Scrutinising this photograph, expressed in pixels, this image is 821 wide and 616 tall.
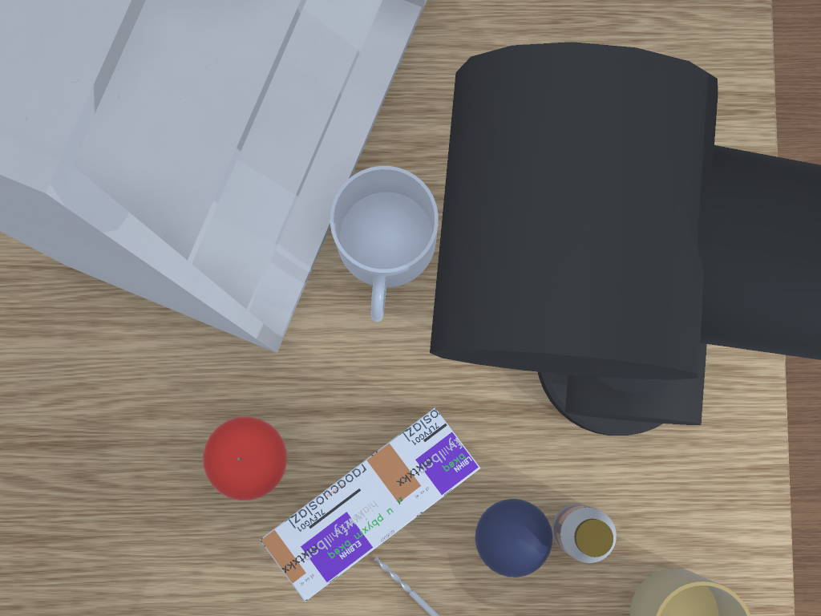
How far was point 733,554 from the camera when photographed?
1.151 m

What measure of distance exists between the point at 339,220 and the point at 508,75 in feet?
2.163

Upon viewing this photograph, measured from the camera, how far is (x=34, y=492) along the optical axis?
1.157 meters

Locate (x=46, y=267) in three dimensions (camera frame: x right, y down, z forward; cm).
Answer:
(-33.1, -3.7, 117.8)

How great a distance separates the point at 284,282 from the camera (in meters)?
1.163

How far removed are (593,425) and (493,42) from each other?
36.4 centimetres

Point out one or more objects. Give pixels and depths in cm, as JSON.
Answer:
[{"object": "ball", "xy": [513, 537], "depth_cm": 108.7}]

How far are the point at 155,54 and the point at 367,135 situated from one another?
505mm

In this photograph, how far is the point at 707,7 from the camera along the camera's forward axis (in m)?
1.204

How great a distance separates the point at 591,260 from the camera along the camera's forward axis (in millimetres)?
478

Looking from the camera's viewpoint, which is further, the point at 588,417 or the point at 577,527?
the point at 588,417

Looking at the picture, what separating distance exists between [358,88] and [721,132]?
13.19 inches

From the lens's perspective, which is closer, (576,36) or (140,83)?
(140,83)

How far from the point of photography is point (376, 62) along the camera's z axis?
118.4 centimetres

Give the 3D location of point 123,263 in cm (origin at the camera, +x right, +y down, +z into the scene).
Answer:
(-15.2, -2.4, 68.9)

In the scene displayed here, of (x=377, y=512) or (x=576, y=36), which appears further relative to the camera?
(x=576, y=36)

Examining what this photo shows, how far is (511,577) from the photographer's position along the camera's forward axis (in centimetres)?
111.2

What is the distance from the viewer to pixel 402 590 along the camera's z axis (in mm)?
1148
